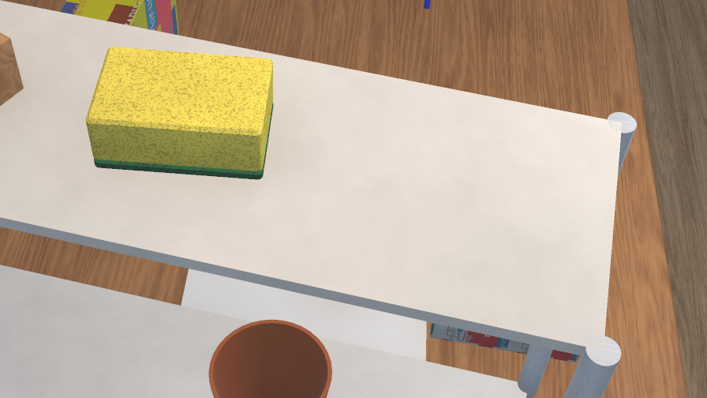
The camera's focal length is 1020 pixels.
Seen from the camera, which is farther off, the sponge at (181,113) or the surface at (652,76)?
surface at (652,76)
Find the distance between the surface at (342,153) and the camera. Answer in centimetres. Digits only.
58.4
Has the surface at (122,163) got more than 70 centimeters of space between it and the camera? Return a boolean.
False
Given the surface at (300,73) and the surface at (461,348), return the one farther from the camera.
surface at (461,348)
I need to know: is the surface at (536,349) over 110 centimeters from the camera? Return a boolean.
False
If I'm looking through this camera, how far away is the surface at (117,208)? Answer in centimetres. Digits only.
55.0
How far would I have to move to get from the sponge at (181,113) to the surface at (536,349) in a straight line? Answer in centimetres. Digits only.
37.9
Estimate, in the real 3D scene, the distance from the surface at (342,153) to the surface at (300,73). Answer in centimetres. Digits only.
7.1
